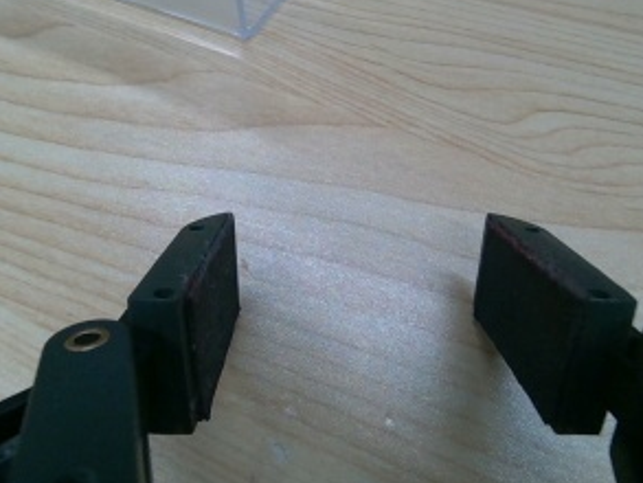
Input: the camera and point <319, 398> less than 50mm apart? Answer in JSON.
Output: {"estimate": false}
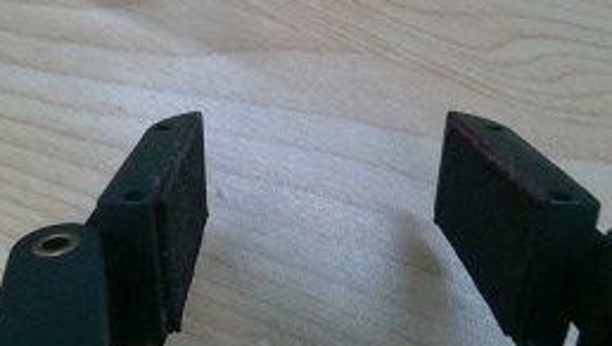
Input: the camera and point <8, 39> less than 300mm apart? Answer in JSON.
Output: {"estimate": true}
